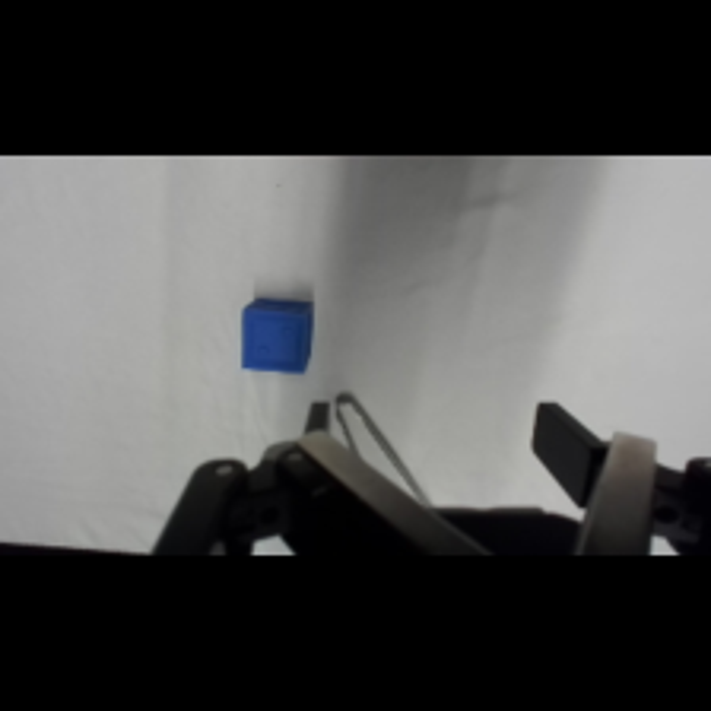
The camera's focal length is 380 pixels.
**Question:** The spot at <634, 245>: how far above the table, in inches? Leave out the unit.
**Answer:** 0.0

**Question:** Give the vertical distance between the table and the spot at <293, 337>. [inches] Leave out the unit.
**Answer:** 1.8

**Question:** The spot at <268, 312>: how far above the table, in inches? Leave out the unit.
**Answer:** 1.8

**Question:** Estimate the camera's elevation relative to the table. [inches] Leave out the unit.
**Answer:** 14.9

